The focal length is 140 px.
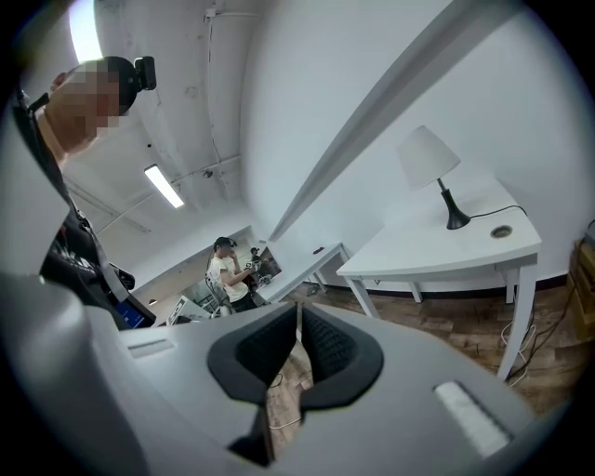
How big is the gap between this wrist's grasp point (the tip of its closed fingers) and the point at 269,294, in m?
1.224

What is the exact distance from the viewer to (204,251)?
3267 millimetres

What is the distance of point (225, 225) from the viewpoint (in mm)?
3473

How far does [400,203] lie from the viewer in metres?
0.817

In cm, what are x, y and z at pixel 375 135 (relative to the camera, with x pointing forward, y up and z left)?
(72.1, 63.1, -47.8)

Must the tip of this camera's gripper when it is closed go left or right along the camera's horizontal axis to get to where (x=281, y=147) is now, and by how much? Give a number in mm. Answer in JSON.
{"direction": "left", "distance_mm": 193}

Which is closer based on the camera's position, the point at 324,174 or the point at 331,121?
the point at 331,121

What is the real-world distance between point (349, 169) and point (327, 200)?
1.387 feet

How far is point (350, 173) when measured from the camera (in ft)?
3.372

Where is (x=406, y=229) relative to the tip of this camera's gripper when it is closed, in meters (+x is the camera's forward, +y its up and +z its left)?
(0.552, 0.080, -0.590)

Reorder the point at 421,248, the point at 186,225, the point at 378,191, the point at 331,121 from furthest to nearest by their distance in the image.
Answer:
the point at 186,225 → the point at 378,191 → the point at 331,121 → the point at 421,248

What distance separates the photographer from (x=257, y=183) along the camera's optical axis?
2.375 m

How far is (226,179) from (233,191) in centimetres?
55.1

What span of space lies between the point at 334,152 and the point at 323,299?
2.003 m

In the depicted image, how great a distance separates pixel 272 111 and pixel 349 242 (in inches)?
62.21

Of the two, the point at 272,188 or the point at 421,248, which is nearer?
the point at 421,248

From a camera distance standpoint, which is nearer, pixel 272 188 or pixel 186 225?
pixel 272 188

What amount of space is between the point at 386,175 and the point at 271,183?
4.937 feet

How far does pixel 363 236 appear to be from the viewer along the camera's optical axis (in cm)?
123.6

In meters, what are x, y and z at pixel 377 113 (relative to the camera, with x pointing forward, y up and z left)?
(0.622, 0.724, -0.468)

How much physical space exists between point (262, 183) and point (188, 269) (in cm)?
340.1

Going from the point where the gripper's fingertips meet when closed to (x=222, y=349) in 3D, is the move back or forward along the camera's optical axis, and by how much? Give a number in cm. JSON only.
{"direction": "back", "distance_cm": 6.3}

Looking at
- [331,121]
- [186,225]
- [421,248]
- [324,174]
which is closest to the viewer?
[421,248]

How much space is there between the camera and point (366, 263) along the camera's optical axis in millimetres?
611

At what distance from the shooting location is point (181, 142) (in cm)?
156.5

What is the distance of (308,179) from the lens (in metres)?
1.311

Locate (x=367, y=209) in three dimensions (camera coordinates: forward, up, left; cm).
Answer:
(106.5, 19.9, -54.9)
